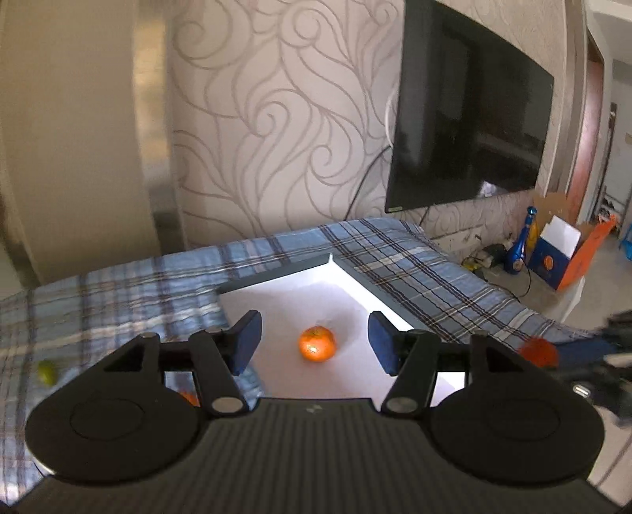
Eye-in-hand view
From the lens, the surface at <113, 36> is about 288 millimetres away.
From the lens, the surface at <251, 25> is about 423 millimetres away.
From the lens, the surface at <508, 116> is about 732 millimetres away.
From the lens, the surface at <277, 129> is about 554 millimetres away.
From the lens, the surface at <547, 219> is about 1093 millimetres away.
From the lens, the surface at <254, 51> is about 454 millimetres away.
